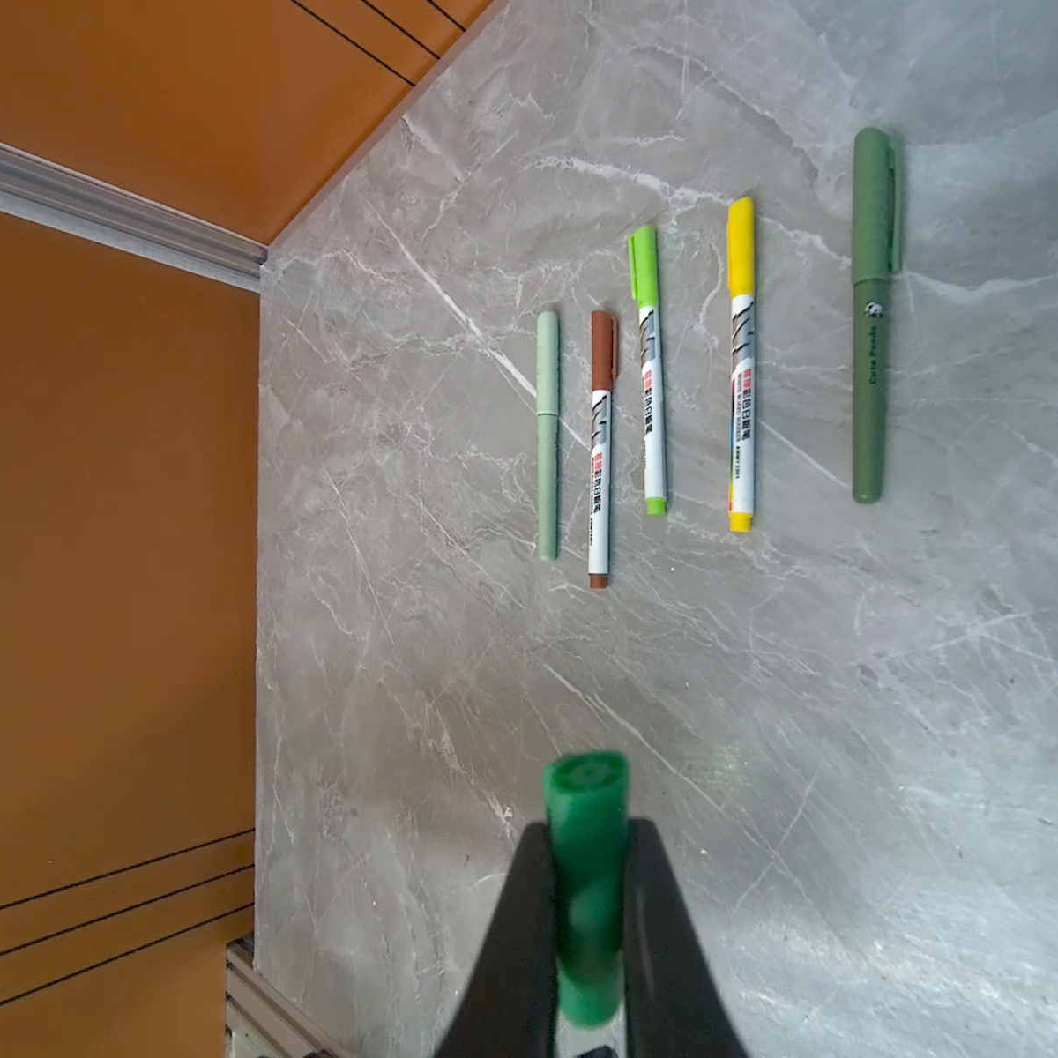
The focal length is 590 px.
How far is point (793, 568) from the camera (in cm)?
25.6
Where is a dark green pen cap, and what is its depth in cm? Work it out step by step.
Location: (879, 174)
Endpoints: (876, 278), (879, 129)
Span in the image = √((879 - 876)² + (278 - 129)²) = 149 px
Actual span ≈ 5.6 cm
Depth = focal length · actual span / span in the image = 590 · 5.6 / 149 = 22.2 cm
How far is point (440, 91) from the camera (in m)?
0.466
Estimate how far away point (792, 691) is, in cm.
25.3
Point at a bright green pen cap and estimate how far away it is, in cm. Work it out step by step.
Location: (644, 244)
Endpoints: (641, 228), (645, 307)
Span in the image = √((645 - 641)² + (307 - 228)²) = 79 px
Actual span ≈ 4.0 cm
Depth = focal length · actual span / span in the image = 590 · 4.0 / 79 = 29.9 cm
